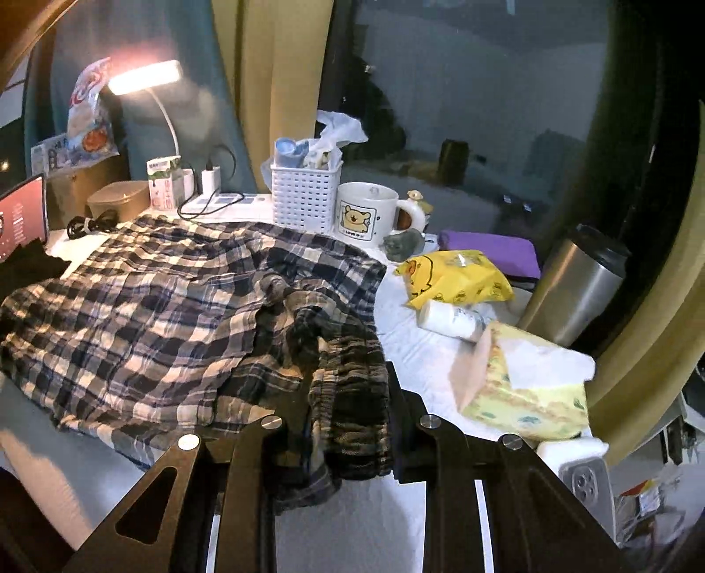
So how far away from us is the white basket seen at 304,194 in this picture? -> 37 centimeters.
What's the camera depth reading for the mug seen at 366,212? -> 38 centimeters.
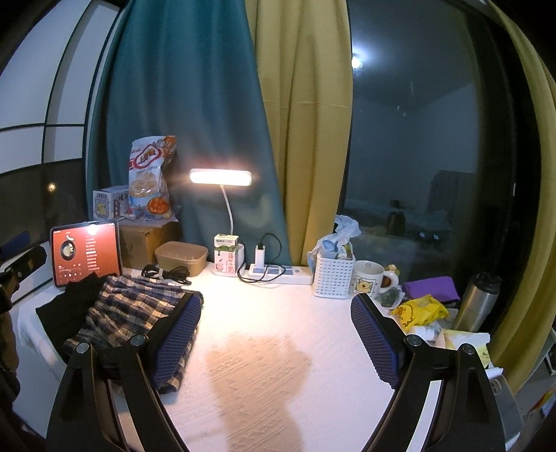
So how far away from us is point 185,165 in this picture? -> 58 centimeters.
What's the camera depth reading for point 235,290? -> 56 centimeters.
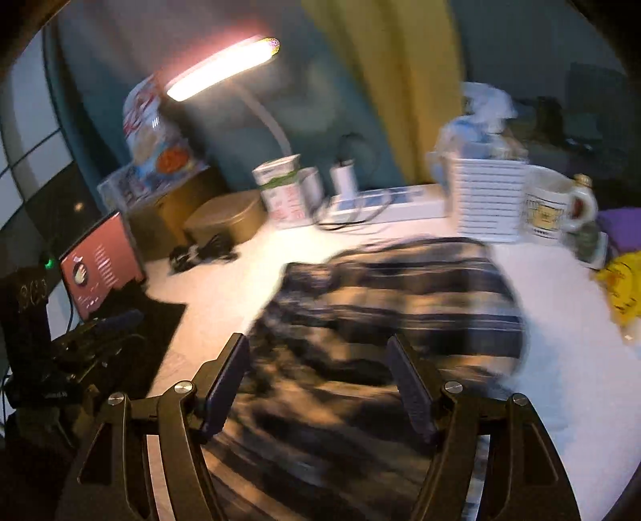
So how far away from us is the pants seen at 400,296 in this picture? -> 16 centimeters.
What's the camera depth reading for point 387,301? -> 17 centimeters.
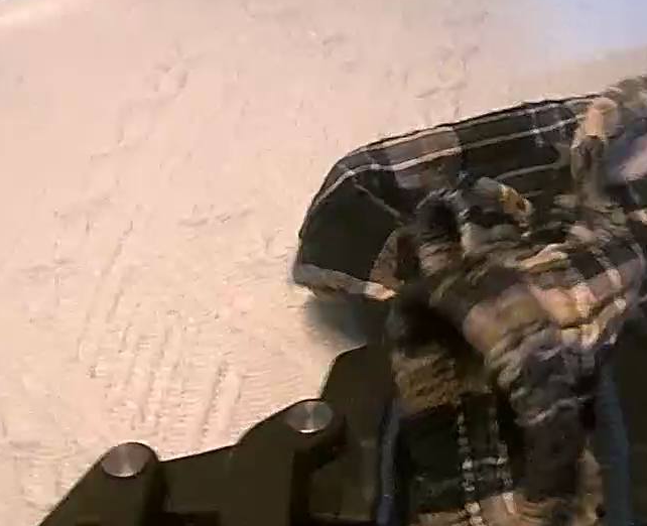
So how far away from us is point 9,249 in this picture? -> 14 centimeters.
What's the camera depth reading for point 345,87? -> 16 centimeters.
